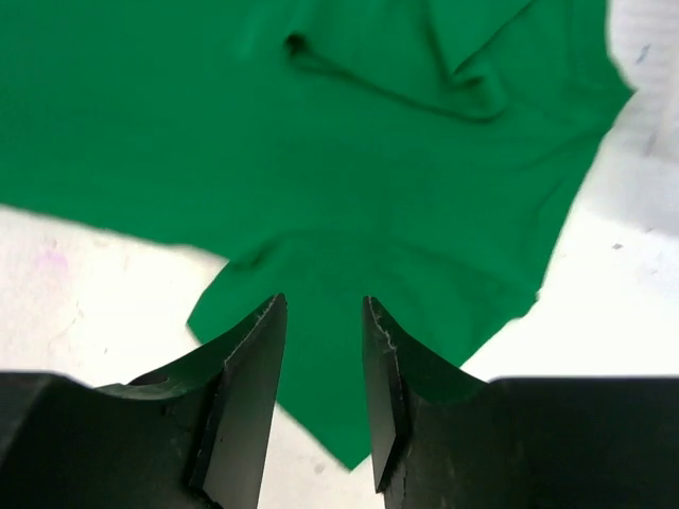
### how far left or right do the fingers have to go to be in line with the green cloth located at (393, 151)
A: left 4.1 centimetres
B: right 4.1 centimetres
B

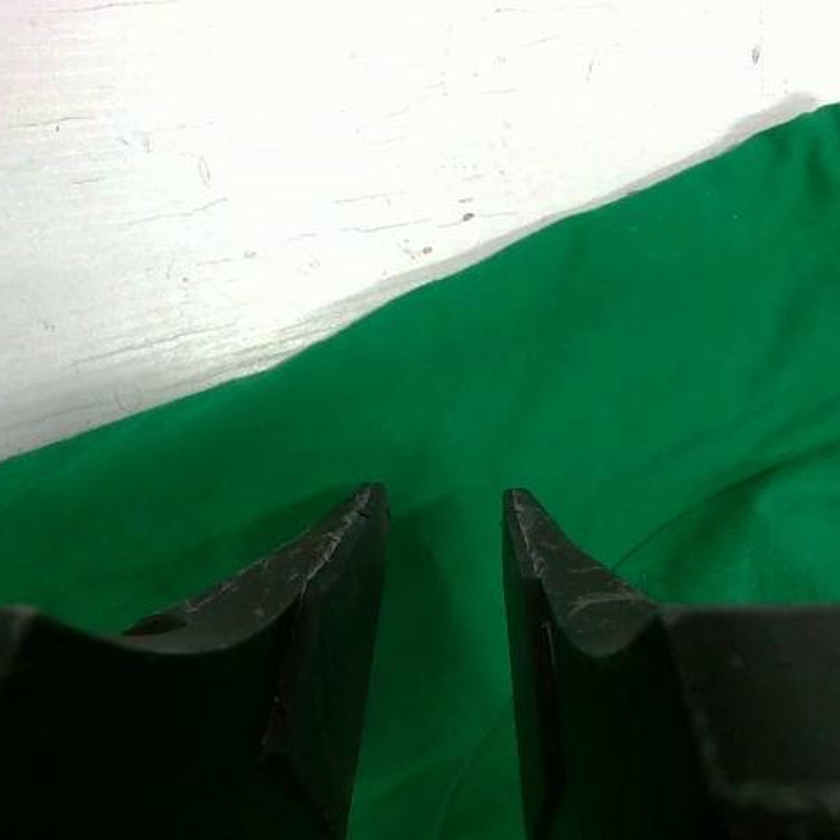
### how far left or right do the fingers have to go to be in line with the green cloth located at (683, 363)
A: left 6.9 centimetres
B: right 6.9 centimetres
B

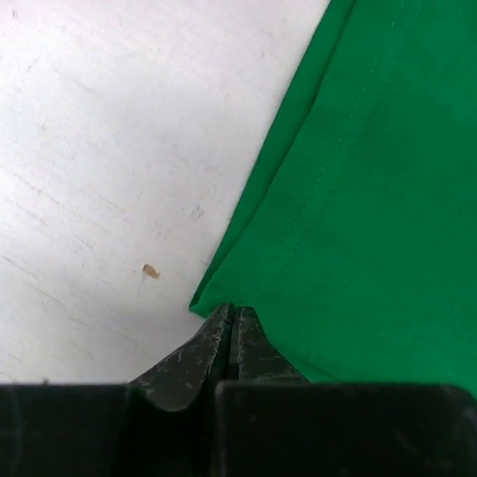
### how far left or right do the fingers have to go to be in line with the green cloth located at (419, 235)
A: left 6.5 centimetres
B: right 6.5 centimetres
B

